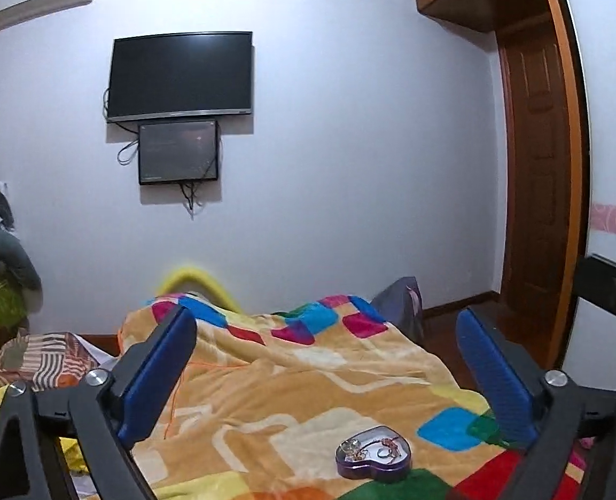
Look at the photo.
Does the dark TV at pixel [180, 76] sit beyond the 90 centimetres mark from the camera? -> Yes
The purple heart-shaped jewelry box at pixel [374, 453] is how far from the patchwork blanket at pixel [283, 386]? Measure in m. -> 0.220 metres
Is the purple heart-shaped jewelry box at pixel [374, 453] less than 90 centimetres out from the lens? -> Yes
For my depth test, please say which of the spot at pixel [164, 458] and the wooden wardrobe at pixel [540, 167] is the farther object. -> The wooden wardrobe at pixel [540, 167]
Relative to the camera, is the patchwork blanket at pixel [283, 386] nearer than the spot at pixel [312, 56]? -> Yes
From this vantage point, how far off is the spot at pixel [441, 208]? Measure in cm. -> 197.7 centimetres
